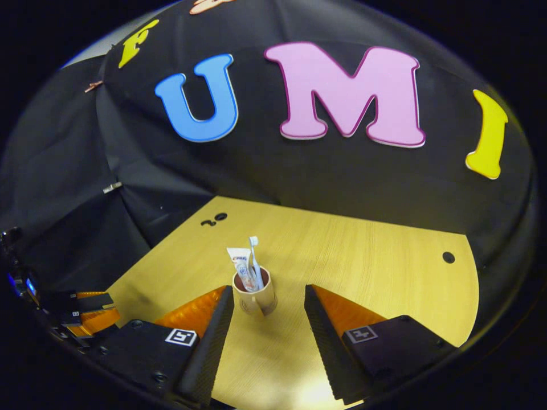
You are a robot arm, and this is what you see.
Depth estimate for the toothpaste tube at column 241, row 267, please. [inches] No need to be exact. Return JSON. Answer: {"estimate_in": 13}
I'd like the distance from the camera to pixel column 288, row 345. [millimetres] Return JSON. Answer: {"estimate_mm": 261}
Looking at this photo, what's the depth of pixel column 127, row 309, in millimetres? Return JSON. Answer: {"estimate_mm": 361}
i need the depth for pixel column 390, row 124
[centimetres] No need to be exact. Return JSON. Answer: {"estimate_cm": 32}
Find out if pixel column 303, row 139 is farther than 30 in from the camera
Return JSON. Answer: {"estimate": false}
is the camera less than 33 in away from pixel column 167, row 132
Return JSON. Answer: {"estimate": true}
